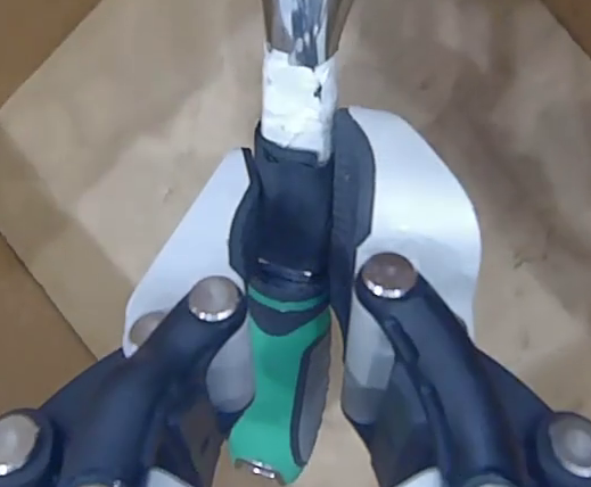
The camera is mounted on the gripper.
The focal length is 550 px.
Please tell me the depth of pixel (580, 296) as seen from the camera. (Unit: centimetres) 19.1 cm from the camera.
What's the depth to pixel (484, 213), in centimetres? Somewhere near 19.1 cm.
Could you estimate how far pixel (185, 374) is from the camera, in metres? Close to 0.080 m.
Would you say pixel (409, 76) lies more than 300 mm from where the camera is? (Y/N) N
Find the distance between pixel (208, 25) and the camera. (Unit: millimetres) I'd say 200 mm.
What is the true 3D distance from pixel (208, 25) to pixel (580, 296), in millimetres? approx 164 mm
